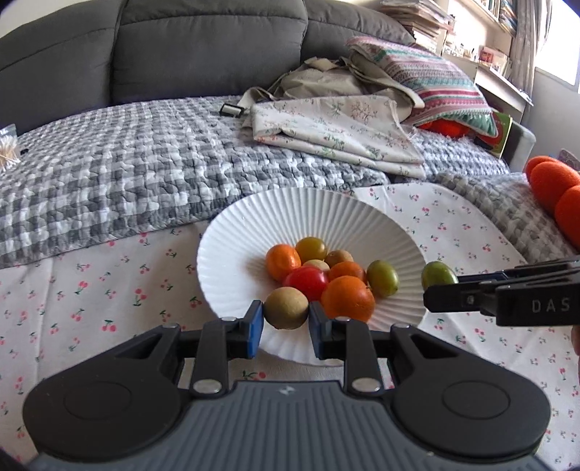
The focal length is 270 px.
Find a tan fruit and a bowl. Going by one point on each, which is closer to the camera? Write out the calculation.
Tan fruit: at (286, 308), depth ≈ 13.5 cm
Bowl: at (232, 232), depth ≈ 26.2 cm
Comparison: 13.5 < 26.2
Answer: tan fruit
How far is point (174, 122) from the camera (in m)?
0.436
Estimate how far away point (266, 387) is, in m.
0.060
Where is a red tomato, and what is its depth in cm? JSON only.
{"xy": [306, 283], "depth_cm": 21.3}
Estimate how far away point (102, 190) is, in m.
0.265
